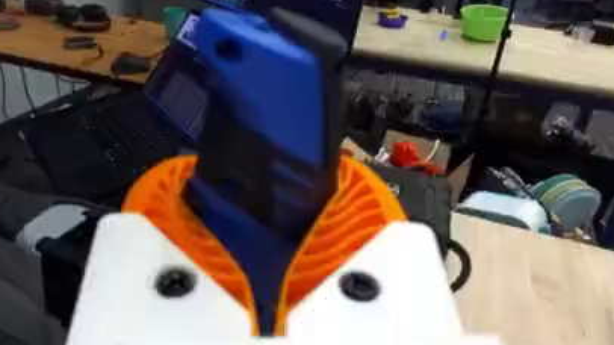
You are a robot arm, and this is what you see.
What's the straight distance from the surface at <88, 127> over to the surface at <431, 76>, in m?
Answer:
1.45 m
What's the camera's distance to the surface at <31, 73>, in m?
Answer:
2.86 m
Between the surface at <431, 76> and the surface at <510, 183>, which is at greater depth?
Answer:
the surface at <431, 76>
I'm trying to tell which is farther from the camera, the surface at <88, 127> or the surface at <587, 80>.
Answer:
the surface at <587, 80>
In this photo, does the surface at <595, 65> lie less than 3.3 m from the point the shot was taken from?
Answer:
yes
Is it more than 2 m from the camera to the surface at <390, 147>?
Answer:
no
